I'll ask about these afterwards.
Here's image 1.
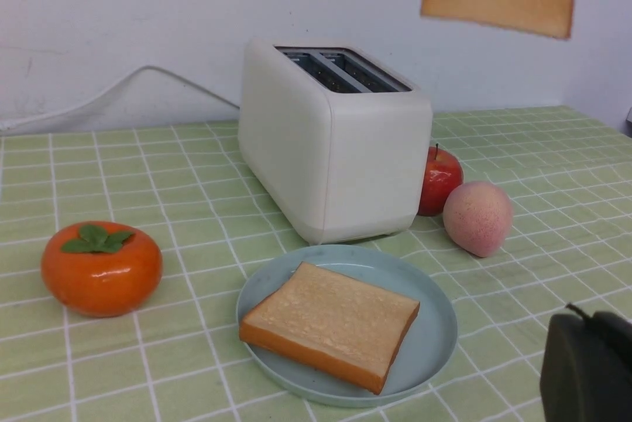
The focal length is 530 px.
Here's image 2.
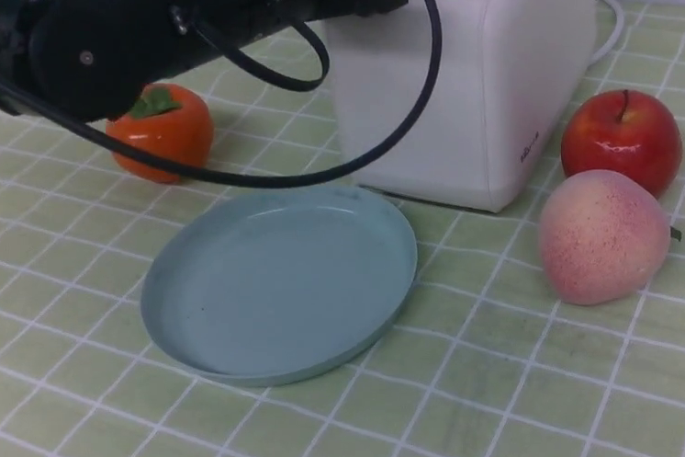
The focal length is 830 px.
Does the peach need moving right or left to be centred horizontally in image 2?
left
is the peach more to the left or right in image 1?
right
